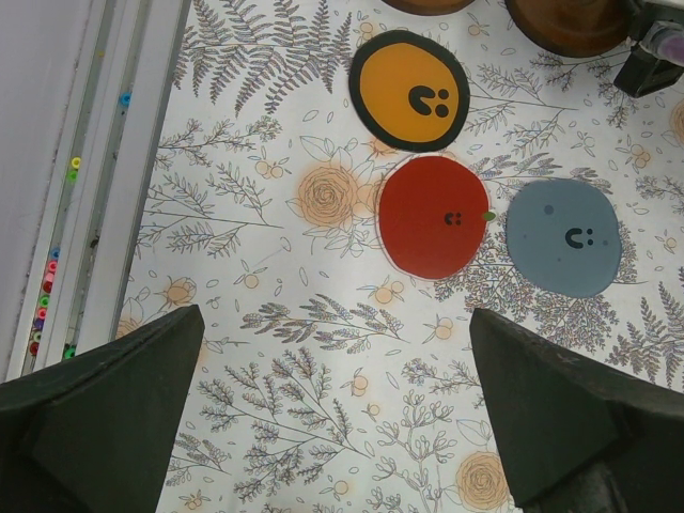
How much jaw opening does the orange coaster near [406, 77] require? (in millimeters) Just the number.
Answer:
87
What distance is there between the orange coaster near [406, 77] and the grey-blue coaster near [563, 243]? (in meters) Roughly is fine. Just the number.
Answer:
0.16
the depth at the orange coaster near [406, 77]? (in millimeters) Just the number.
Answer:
323
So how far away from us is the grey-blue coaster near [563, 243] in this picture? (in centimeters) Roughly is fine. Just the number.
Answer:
32
